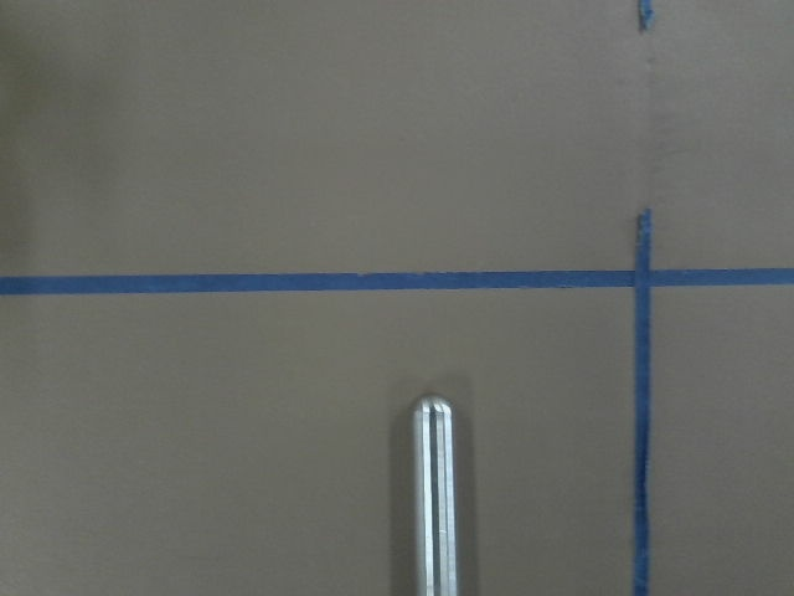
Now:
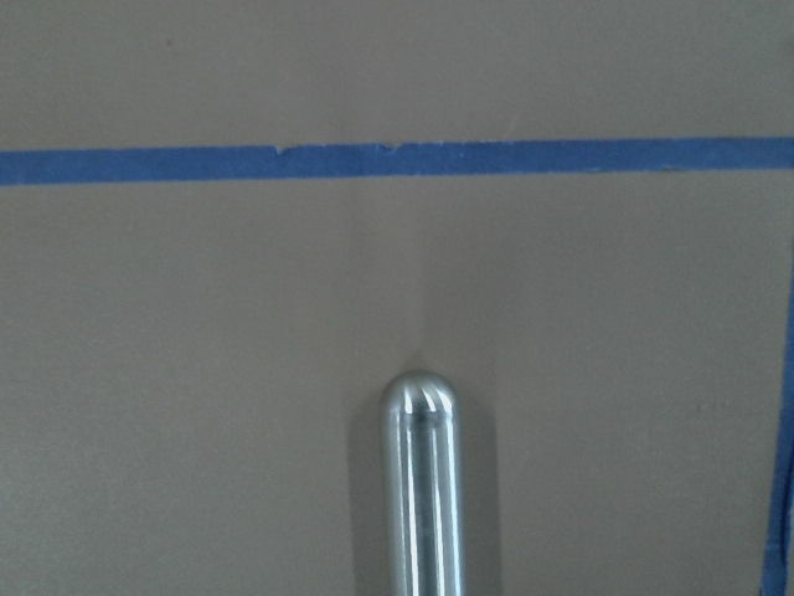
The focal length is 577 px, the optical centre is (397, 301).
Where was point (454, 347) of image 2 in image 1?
[450, 381]
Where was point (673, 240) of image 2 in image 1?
[568, 324]
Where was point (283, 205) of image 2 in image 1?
[361, 303]
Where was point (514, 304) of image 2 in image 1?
[483, 358]
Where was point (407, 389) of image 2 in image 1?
[424, 404]
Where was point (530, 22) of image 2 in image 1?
[488, 214]
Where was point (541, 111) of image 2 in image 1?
[495, 257]
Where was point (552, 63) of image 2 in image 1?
[500, 233]
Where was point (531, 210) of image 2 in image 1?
[491, 307]
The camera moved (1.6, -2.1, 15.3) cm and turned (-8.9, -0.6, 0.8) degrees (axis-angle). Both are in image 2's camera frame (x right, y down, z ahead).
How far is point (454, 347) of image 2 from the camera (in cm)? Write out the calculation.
Match in image 1: (450, 381)
Lens distortion: small
Without the rotation = (450, 381) rotated by (8.9, 0.6, -0.8) degrees = (456, 290)
Disparity in y = 290 - 347 = -57 px
Pixels from centre = 290 - 301 = -11 px
Depth = (focal length × move down - pixels from centre × move ahead) / disparity = (577 × (-2.1) - (-11) × 15.3) / (-57) = (-1211.7 - (-168.3)) / (-57) = -1043.4 / (-57) = 18.3 cm
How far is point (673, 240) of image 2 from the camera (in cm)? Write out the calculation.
Match in image 1: (568, 324)
Lens distortion: small
Without the rotation = (568, 324) rotated by (8.9, 0.6, -0.8) degrees = (575, 232)
Disparity in x = 575 - 673 = -98 px
Pixels from centre = 575 - 397 = 178 px
Depth = (focal length × move right - pixels from centre × move ahead) / disparity = (577 × 1.6 - 178 × 15.3) / (-98) = (923.2 - 2723.4) / (-98) = -1800.2 / (-98) = 18.4 cm
